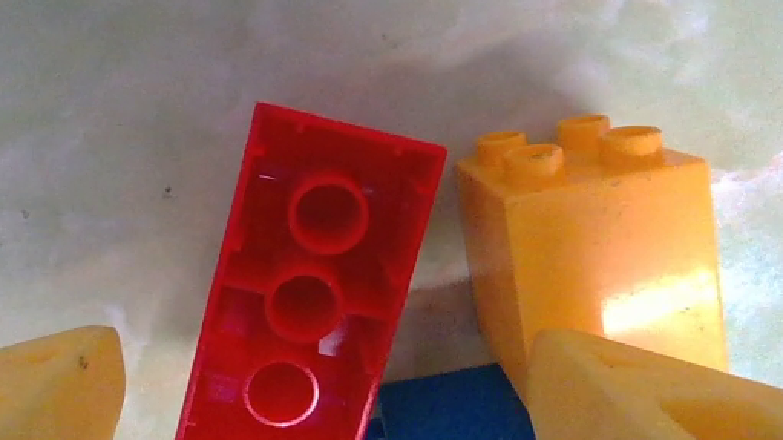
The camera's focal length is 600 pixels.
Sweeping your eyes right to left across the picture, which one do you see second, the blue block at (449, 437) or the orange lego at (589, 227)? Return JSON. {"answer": "the blue block"}
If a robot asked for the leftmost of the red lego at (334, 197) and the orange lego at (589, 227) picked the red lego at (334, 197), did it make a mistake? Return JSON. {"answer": "no"}
